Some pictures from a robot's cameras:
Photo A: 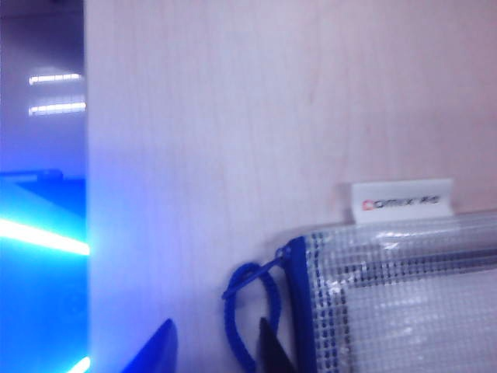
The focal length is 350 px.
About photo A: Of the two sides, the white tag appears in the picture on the right.
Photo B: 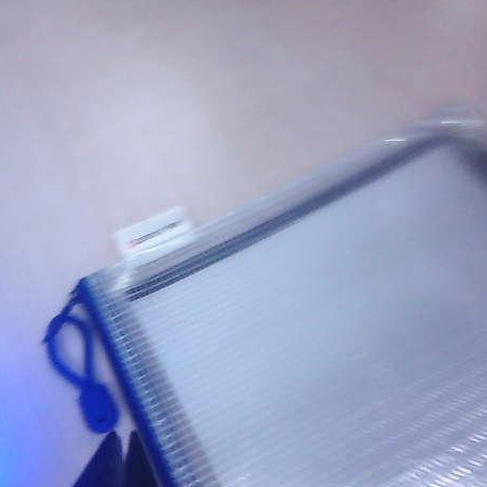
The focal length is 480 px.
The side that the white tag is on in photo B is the left.
